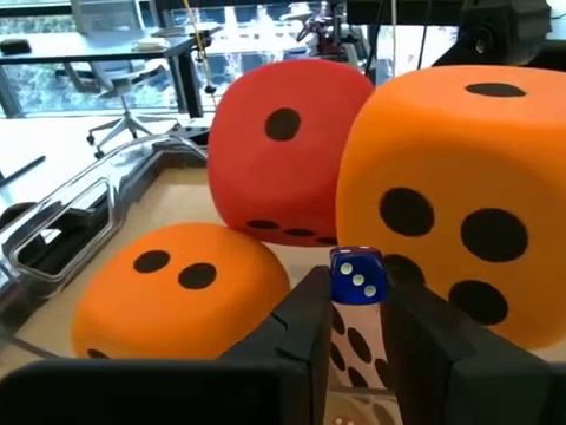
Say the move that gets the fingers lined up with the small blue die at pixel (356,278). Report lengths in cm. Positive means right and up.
0.1, 0.5

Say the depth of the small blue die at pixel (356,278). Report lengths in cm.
10.2

